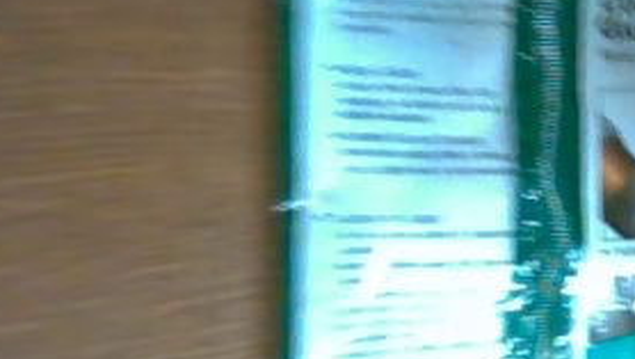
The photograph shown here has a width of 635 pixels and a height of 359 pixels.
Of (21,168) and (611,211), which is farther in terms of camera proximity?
(611,211)

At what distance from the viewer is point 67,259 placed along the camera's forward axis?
0.17 m

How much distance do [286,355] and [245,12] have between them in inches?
3.26

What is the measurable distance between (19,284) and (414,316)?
9.2 cm

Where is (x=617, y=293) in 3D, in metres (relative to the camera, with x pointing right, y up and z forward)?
(0.083, -0.032, 0.196)

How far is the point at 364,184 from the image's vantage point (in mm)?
185

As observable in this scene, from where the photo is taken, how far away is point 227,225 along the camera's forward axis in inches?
7.07

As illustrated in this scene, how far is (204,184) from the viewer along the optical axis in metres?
0.18

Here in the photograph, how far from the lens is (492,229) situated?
7.58 inches

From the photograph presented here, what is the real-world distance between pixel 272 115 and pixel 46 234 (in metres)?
0.06

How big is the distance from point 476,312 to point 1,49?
12.8 centimetres

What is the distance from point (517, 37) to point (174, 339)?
0.11m

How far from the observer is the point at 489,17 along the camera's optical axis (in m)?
0.19

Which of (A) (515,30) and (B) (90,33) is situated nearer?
(B) (90,33)

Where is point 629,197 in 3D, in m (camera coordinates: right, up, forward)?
(0.087, -0.005, 0.197)

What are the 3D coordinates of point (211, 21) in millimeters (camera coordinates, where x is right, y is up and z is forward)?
(-24, 37, 176)

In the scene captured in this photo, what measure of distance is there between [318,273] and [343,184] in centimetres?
2.3

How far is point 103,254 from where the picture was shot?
0.17 meters

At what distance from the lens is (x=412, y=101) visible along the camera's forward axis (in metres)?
0.19

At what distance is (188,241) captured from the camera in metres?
0.18

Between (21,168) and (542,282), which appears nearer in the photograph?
(21,168)
